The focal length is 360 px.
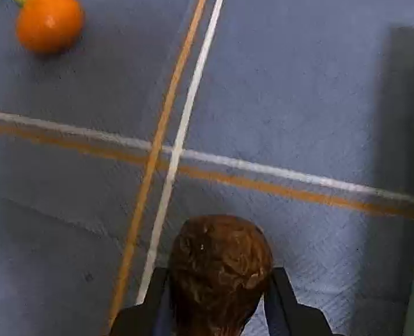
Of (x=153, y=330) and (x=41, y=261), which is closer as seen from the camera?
(x=153, y=330)

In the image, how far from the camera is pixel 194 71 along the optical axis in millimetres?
169

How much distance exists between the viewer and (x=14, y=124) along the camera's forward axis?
0.566ft

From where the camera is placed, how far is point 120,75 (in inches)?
6.85

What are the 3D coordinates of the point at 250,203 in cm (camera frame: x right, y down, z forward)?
(1.8, 1.4, 14.5)

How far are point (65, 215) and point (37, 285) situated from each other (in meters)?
0.035

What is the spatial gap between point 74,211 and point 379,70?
0.529 ft

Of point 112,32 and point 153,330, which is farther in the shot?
point 112,32

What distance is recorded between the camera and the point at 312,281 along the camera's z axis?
5.18 inches

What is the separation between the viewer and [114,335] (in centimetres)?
8.2

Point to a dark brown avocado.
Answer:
(217, 287)

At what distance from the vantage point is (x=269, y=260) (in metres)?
0.112

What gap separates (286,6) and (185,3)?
0.183 feet

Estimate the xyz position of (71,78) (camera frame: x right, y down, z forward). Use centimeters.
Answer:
(-7.3, -4.9, 17.8)

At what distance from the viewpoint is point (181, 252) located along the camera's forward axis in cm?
11.1

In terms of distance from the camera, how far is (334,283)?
0.427 ft

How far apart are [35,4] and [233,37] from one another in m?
0.110

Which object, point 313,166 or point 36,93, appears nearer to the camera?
point 313,166
